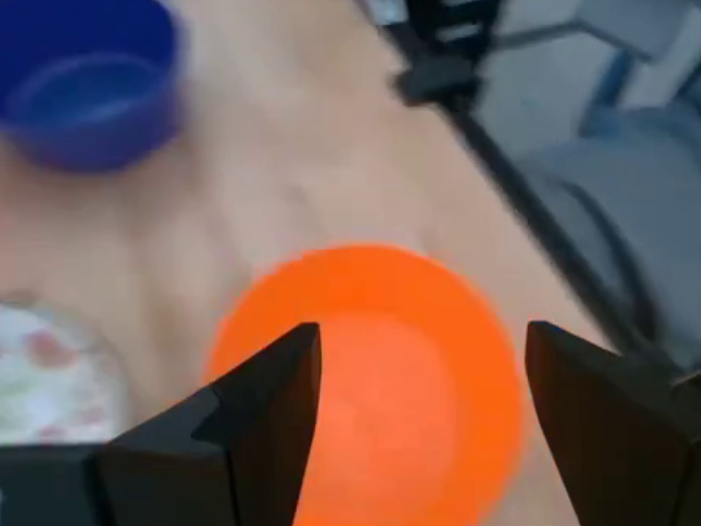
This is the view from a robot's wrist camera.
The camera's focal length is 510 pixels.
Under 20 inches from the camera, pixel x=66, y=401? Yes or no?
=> yes
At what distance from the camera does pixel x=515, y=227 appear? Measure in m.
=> It's about 0.263 metres away.
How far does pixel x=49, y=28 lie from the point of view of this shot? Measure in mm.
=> Estimated at 289 millimetres.
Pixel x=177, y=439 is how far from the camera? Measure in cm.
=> Roughly 6.2 centimetres.
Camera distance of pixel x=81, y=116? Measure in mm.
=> 281 millimetres from the camera.
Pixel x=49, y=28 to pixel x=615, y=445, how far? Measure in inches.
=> About 13.3 inches, straight-line.
